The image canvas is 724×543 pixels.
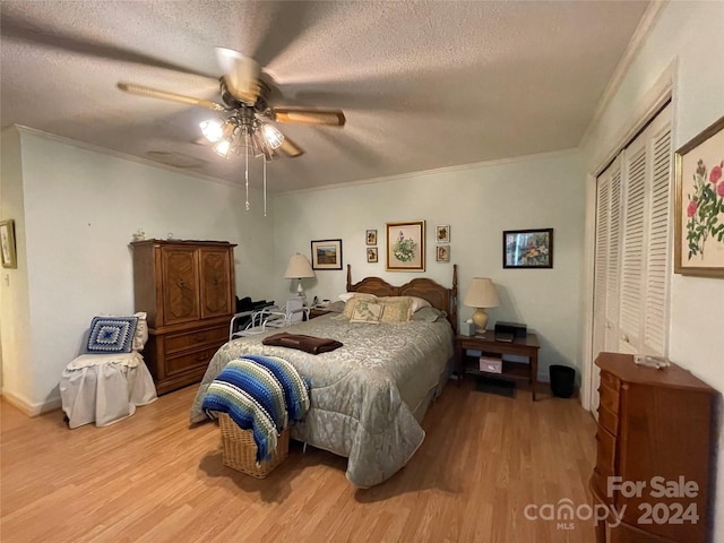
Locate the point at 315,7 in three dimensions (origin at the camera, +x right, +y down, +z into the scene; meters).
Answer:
(-0.22, -1.21, 1.36)

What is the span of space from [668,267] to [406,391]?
1566mm

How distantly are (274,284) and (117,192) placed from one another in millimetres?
2488

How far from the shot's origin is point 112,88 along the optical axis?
202cm

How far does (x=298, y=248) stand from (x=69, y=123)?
292 cm

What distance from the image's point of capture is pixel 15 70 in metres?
1.81

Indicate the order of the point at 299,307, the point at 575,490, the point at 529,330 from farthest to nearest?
the point at 299,307 > the point at 529,330 > the point at 575,490

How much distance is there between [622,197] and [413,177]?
92.3 inches

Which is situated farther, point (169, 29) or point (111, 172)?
point (111, 172)

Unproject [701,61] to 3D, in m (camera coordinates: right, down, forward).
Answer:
(1.23, -0.76, 1.07)

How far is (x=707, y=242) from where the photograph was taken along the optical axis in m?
1.02

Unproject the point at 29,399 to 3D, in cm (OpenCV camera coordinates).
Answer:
(-310, 120, 278)

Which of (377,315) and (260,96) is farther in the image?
(377,315)

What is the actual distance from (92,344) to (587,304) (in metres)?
4.66

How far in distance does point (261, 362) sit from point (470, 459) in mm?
1593

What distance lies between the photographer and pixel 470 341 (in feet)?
10.4

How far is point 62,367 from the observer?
287 cm

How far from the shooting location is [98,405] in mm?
2562

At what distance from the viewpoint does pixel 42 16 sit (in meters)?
1.41

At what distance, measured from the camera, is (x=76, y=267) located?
293cm

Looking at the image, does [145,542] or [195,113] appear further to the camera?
[195,113]

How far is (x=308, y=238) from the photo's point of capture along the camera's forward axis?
189 inches

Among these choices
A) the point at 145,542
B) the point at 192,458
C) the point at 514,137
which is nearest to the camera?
the point at 145,542
